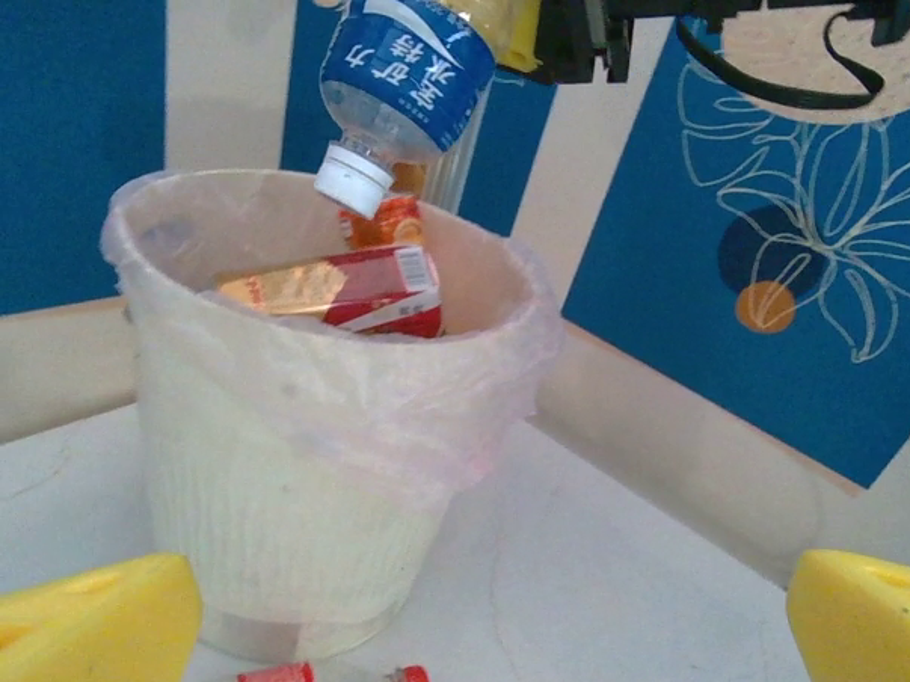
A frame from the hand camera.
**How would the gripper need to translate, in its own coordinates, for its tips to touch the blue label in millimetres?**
Left 32 millimeters; up 81 millimeters; forward 195 millimeters

